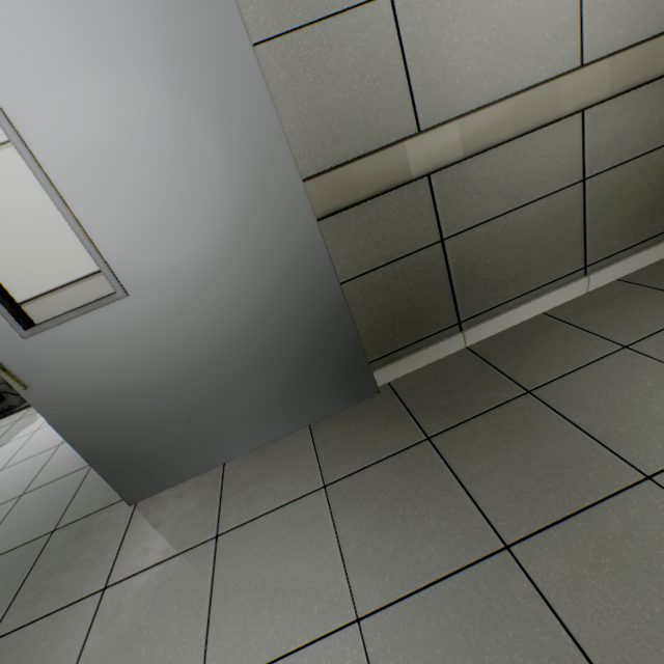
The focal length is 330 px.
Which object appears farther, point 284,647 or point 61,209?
point 61,209

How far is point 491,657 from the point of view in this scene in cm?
83

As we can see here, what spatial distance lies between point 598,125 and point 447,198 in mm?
830

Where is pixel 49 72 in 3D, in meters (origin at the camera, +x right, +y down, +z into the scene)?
(-0.91, -0.83, 1.07)

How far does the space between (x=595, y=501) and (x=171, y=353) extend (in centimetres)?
167

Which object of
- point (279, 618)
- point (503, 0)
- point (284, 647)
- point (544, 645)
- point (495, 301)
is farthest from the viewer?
point (495, 301)

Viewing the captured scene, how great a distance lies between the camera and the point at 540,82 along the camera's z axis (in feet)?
4.73

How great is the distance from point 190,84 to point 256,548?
1726 mm

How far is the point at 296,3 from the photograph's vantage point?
120 centimetres

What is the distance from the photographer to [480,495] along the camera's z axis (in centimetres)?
118

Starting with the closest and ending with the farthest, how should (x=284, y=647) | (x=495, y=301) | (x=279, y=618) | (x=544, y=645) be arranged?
(x=544, y=645) < (x=284, y=647) < (x=279, y=618) < (x=495, y=301)

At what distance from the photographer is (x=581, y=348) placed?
161 cm

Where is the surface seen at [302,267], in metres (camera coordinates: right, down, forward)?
(-0.13, -0.29, 1.48)

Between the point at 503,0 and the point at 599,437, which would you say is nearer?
the point at 599,437

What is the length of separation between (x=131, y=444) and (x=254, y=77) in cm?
168

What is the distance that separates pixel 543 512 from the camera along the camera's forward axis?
1062 millimetres

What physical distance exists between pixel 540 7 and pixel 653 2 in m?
0.57

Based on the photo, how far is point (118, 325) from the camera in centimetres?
140

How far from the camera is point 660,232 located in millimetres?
1950

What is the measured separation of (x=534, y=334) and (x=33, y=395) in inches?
96.1

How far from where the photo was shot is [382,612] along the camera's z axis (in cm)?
98

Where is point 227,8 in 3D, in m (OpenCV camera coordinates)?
(-0.35, -1.07, 1.10)

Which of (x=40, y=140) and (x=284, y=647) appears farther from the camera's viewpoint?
(x=40, y=140)
